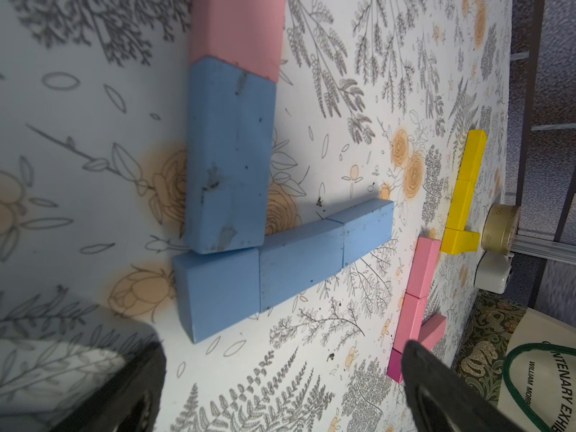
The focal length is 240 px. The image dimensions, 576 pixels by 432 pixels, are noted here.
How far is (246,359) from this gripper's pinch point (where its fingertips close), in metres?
0.044

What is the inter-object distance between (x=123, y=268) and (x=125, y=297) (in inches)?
0.40

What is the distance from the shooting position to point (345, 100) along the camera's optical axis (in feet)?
0.470

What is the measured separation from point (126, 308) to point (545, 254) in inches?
39.37

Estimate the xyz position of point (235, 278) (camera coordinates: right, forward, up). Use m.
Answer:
(-0.021, 0.094, -0.023)

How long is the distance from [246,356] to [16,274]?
99 mm

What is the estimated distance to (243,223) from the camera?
9.3cm

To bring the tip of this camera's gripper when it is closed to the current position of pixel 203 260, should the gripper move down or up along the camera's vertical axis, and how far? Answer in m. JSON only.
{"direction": "up", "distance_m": 0.035}

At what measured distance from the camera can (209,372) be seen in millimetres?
114

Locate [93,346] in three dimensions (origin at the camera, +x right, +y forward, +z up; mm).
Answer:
(-65, 79, -41)

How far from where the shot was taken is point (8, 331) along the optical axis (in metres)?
0.065

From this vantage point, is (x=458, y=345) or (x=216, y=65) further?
(x=458, y=345)

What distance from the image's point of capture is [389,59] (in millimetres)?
167

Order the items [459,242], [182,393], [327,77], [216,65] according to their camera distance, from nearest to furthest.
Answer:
1. [216,65]
2. [182,393]
3. [327,77]
4. [459,242]

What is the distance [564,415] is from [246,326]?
0.634 metres

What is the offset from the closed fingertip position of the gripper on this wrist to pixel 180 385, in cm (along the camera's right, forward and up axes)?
(-4.4, 0.8, -1.9)

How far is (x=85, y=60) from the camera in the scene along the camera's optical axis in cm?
6.5

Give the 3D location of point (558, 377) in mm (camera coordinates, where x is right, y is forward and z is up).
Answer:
(476, 445, -267)

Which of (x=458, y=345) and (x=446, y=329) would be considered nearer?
(x=446, y=329)

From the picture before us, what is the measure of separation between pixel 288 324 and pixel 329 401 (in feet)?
0.331

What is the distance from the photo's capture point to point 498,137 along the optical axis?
0.443m

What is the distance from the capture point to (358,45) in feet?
0.467

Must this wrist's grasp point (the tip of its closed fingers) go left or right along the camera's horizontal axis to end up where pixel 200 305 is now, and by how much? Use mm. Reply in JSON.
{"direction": "left", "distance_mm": 28}

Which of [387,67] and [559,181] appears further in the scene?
[559,181]

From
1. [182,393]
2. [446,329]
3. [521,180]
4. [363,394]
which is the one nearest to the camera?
[182,393]

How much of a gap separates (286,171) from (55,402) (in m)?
0.116

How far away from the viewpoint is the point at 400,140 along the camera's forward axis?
19.8 centimetres
